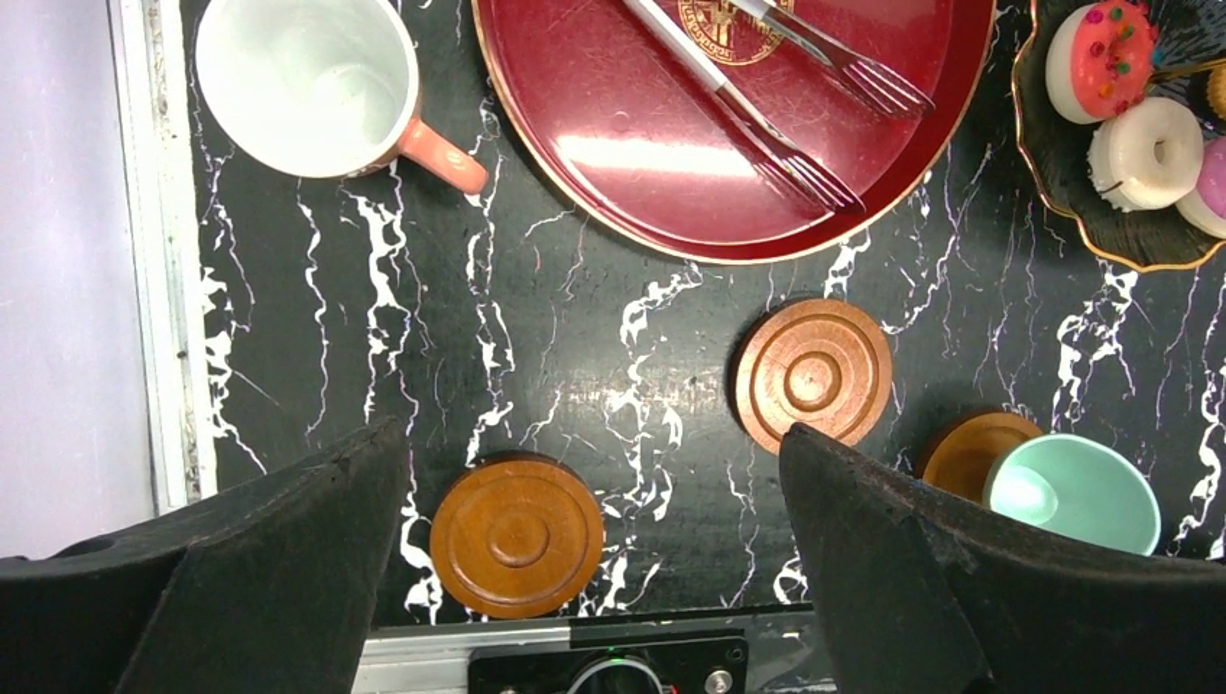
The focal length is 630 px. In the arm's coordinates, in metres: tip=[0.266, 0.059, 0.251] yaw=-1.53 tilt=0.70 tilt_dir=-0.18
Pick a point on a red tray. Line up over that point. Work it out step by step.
Red tray: pixel (632, 140)
Where the gripper would land: (525, 307)
Gap right in the image ≈ 0.064 m
Gap up in the image ≈ 0.097 m
Image right, in the arm's axes = (cos(yaw), sin(yaw)) = (cos(-1.53), sin(-1.53)) = (0.041, -0.999)
Image up, in the arm's axes = (-sin(yaw), cos(yaw)) = (0.999, 0.041)
Move = gap right × image right + gap up × image up = 0.064 × (0.041, -0.999) + 0.097 × (0.999, 0.041) = (0.100, -0.060) m
Goal = tip + move = (0.266, 0.059) + (0.100, -0.060) = (0.366, -0.001) m
Length of the move = √(0.100² + (-0.060)²) = 0.117 m
Lined up already (within 0.02 m)? 0.117 ≥ 0.02, so no
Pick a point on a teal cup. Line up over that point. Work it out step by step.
Teal cup: pixel (1066, 485)
Where the gripper would land: (525, 307)
Gap right in the image ≈ 0.346 m
Gap up in the image ≈ -0.115 m
Image right, in the arm's axes = (cos(yaw), sin(yaw)) = (cos(-1.53), sin(-1.53)) = (0.041, -0.999)
Image up, in the arm's axes = (-sin(yaw), cos(yaw)) = (0.999, 0.041)
Move = gap right × image right + gap up × image up = 0.346 × (0.041, -0.999) + (-0.115) × (0.999, 0.041) = (-0.101, -0.350) m
Goal = tip + move = (0.266, 0.059) + (-0.101, -0.350) = (0.165, -0.291) m
Length of the move = √((-0.101)² + (-0.350)²) = 0.364 m
Lined up already (within 0.02 m)? 0.364 ≥ 0.02, so no
